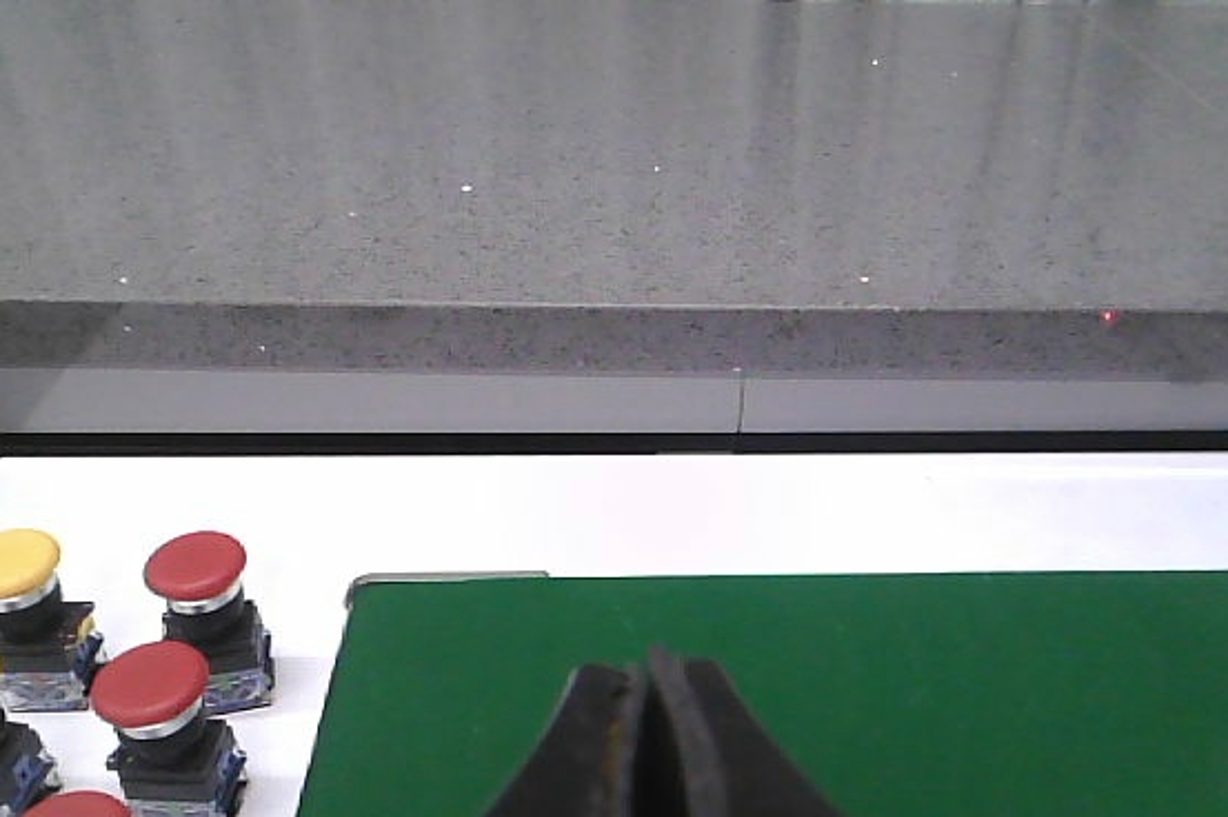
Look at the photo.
Planning a pinch grasp on the red button seen at x=196, y=567: how wide is it? I need it in mm. Answer: 36 millimetres
How far into the scene is the red button seen at x=196, y=567, counting from the camera? I need it in mm. Answer: 430 millimetres
